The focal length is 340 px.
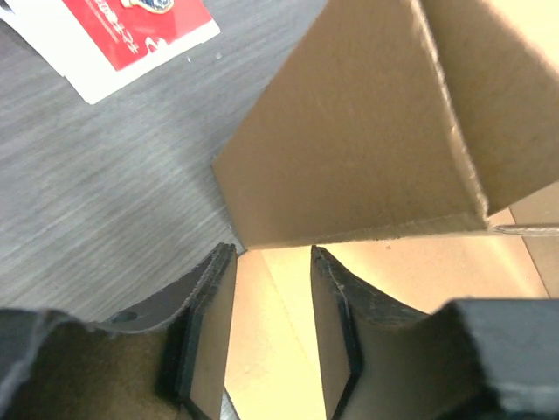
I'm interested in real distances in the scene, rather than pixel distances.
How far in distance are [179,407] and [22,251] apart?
0.164 metres

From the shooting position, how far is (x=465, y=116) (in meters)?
0.073

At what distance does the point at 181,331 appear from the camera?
6.5 cm

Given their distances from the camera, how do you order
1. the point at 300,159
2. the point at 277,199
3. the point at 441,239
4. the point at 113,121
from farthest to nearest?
the point at 441,239
the point at 113,121
the point at 277,199
the point at 300,159

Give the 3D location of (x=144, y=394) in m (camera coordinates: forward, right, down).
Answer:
(0.055, -0.022, 0.030)

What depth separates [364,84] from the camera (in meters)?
0.089

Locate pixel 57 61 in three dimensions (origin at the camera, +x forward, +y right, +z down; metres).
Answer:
(0.203, -0.133, -0.090)

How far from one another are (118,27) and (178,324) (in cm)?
22.0

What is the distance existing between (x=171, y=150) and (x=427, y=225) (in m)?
0.177

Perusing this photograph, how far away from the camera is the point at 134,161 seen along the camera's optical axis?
212 millimetres

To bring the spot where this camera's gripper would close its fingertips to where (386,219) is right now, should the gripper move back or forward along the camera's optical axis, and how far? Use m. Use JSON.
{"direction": "back", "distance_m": 0.047}

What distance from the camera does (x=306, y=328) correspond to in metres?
0.234

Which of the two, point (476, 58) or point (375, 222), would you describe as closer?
point (476, 58)

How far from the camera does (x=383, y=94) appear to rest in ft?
0.279

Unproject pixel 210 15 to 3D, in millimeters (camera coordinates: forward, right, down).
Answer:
(244, -50, -141)

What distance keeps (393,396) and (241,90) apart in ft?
0.754

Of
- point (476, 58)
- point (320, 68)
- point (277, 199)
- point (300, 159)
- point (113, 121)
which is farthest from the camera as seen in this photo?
point (113, 121)

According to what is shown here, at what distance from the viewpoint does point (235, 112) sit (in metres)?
0.243

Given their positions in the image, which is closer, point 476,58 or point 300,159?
point 476,58

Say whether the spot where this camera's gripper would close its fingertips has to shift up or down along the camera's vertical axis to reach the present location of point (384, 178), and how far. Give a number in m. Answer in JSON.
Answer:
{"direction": "up", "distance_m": 0.028}

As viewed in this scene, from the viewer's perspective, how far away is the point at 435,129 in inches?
3.03

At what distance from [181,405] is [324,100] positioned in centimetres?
8.9

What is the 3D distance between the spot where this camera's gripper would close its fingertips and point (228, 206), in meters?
0.086

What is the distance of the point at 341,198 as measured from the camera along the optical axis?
0.118 m

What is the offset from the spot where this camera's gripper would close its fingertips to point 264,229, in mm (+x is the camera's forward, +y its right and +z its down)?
(39, -5, -8)
